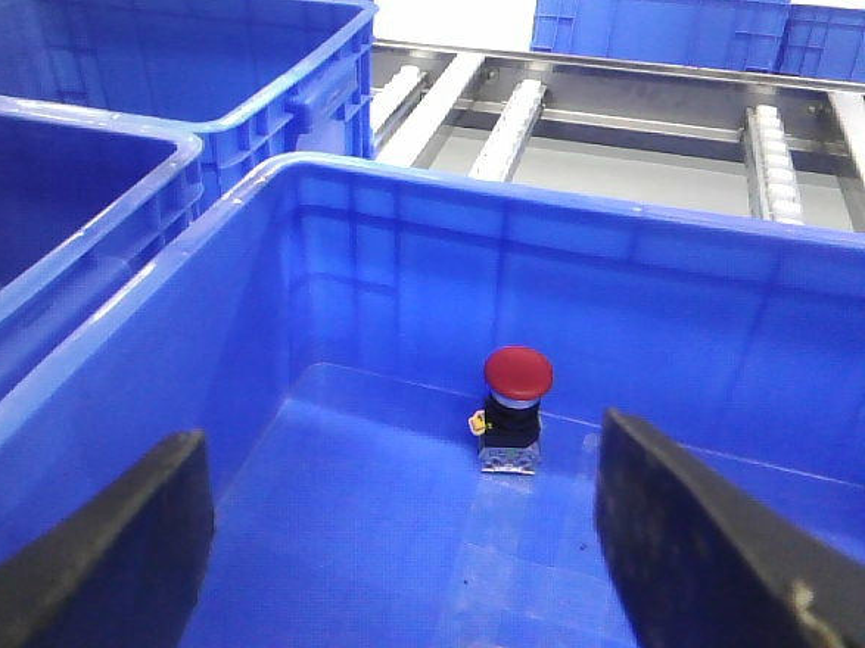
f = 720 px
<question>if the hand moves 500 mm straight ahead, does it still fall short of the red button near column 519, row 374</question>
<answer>nope</answer>
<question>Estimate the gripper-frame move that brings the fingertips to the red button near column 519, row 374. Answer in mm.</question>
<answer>67 mm to the right; 113 mm down; 246 mm forward.</answer>
